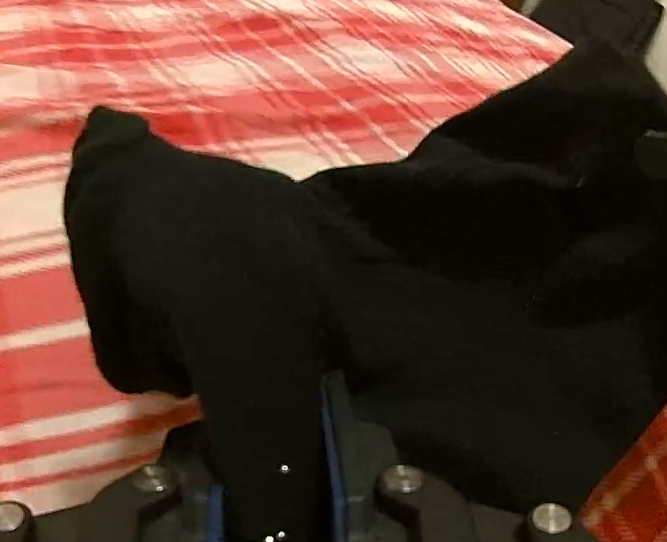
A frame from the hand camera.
For this image, determine the depth of the spot at [170, 257]. I need it in millimetres. No need to be exact.
It's 96 millimeters away.
How much distance separates the camera from the spot at [475, 527]? I need it in millimetres. No need to be exact.
It's 73 millimeters away.
How far is the spot at [321, 455] from where the picture was taken? I need it in millimetres. No need to be exact.
About 98 millimeters from the camera.
